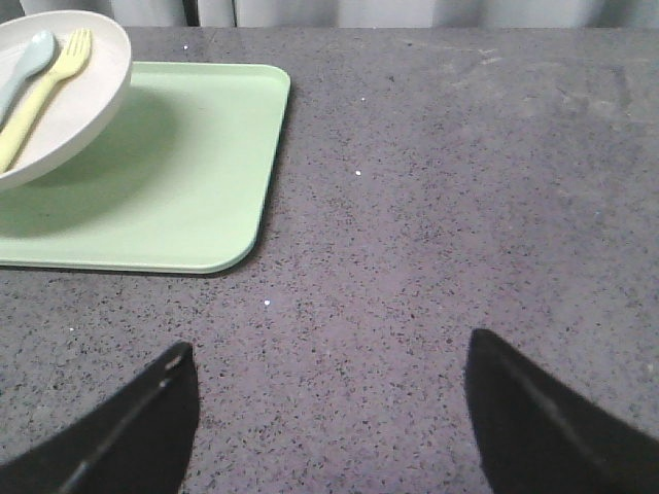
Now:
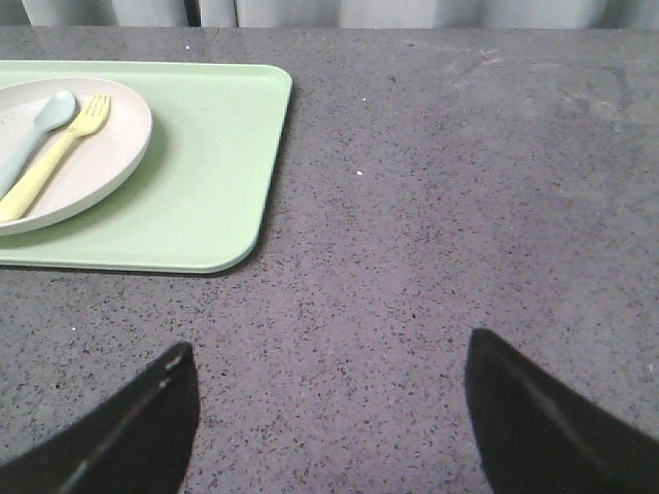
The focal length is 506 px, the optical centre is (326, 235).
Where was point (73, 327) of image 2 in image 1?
[71, 328]
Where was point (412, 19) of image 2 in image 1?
[411, 18]
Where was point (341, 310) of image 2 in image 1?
[339, 310]
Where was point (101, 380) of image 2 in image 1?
[99, 380]
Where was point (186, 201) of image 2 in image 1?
[185, 201]
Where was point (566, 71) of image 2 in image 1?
[565, 70]
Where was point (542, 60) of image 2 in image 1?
[541, 59]
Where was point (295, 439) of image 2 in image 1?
[293, 440]
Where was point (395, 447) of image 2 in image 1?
[394, 447]
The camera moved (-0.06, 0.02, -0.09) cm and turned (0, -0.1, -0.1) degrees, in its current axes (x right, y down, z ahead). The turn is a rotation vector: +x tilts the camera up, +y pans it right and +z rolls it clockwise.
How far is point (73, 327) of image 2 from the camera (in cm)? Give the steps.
Same point in image 1: (71, 328)
Lens distortion: small
With the camera's turn undone = (71, 328) rotated by (0, 0.1, 0.1) degrees = (72, 327)
Shift in x = 72 - 73 = -1 px, too small to triangulate
Estimated depth ≈ 32.2 cm
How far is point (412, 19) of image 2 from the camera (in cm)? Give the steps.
Same point in image 1: (411, 18)
Lens distortion: small
With the camera's turn undone = (411, 18) rotated by (0, 0.1, 0.1) degrees = (412, 18)
Shift in y = 18 - 19 = -1 px, too small to triangulate
Estimated depth ≈ 58.9 cm
